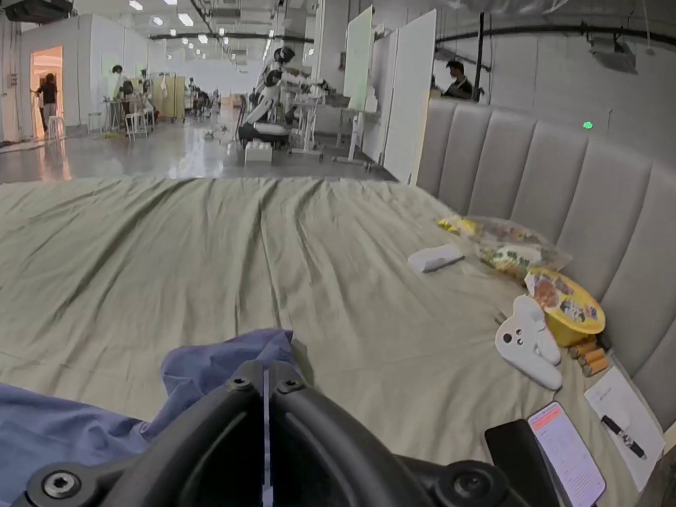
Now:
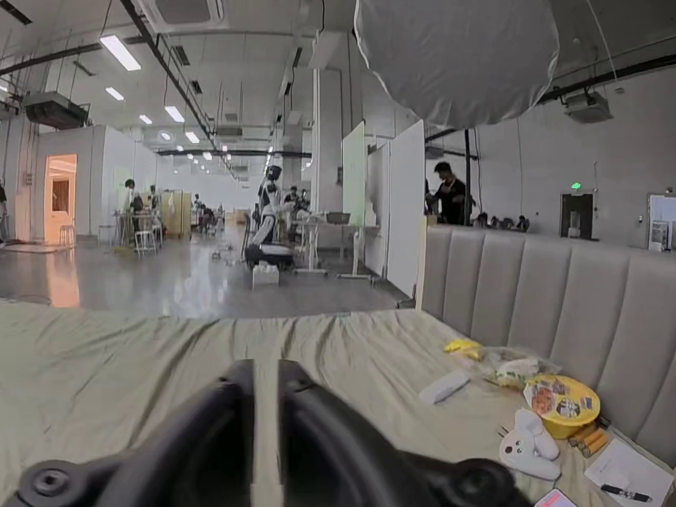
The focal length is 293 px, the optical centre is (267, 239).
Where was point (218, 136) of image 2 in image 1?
[214, 18]
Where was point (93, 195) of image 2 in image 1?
[81, 85]
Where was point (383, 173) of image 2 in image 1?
[389, 61]
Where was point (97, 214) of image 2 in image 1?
[86, 102]
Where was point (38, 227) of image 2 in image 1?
[26, 125]
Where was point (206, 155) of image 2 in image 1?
[201, 38]
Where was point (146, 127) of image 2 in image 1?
[137, 13]
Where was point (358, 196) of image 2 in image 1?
[360, 82]
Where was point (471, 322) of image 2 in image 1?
[468, 202]
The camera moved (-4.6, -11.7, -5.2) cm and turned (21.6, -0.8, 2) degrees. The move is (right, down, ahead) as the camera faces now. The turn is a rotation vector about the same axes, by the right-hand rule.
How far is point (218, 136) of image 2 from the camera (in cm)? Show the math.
Same point in image 1: (214, 18)
Lens distortion: too large to triangulate
Depth by eye ≈ 728.1 cm
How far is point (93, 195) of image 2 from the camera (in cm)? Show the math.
Same point in image 1: (81, 85)
Lens distortion: too large to triangulate
Depth by eye ≈ 622.6 cm
